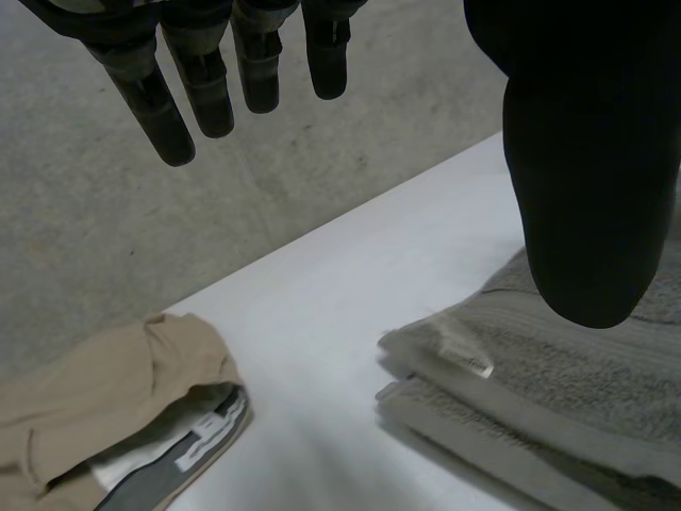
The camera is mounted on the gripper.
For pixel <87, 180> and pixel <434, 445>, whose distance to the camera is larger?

Pixel <87, 180>

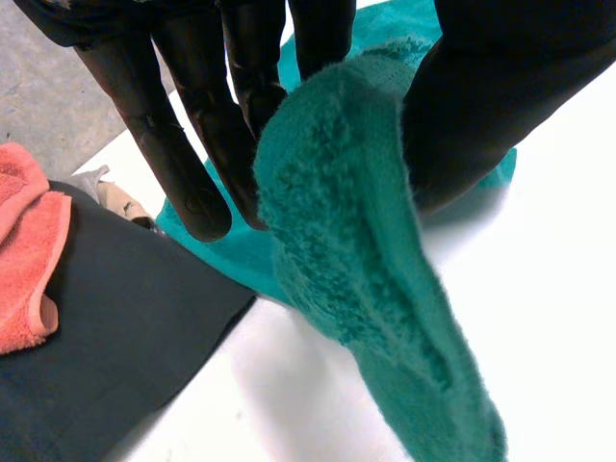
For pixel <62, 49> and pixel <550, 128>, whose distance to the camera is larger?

Pixel <62, 49>

